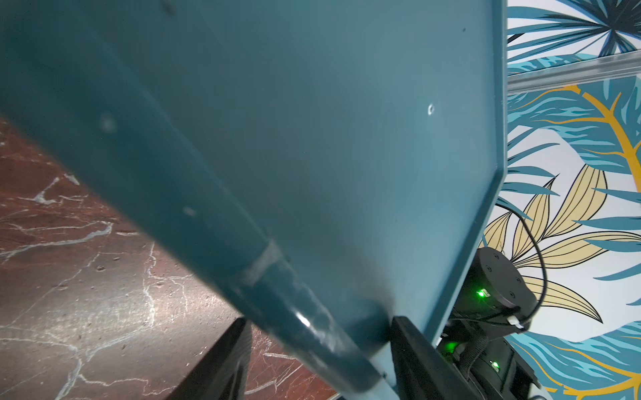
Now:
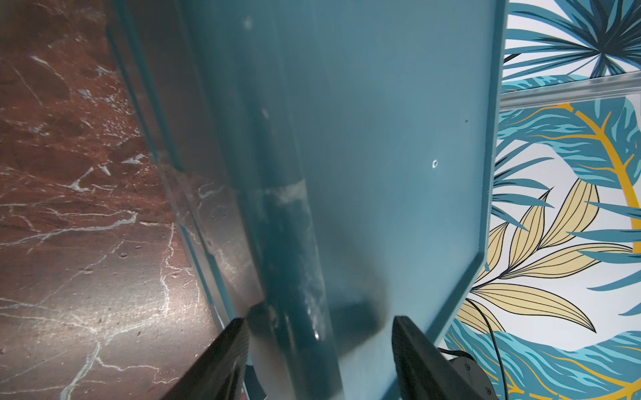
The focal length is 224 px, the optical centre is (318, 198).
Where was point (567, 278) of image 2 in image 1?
[572, 268]
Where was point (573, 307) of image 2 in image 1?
[579, 297]
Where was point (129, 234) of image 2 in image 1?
[105, 246]
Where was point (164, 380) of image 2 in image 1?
[155, 391]
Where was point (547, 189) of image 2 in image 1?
[552, 176]
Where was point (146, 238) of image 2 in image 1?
[125, 249]
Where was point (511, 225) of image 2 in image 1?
[514, 215]
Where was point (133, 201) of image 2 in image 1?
[106, 210]
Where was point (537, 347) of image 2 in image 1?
[542, 338]
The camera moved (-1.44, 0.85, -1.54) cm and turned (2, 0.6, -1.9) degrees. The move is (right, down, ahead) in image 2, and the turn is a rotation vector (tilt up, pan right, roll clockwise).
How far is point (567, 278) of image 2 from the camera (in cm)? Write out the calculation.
In image 1: (572, 268)
Lens distortion: small
Without the rotation = (572, 268) rotated by (-2, -0.6, 1.9) degrees = (567, 284)
Parallax in y = 284 - 278 = 6 px, too small to triangulate
Depth ≈ 50.7 cm
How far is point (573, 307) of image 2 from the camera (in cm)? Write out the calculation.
In image 1: (579, 297)
Lens distortion: small
Without the rotation = (579, 297) rotated by (-2, -0.6, 1.9) degrees = (574, 314)
Parallax in y = 314 - 307 = 7 px, too small to triangulate
Depth ≈ 49.5 cm
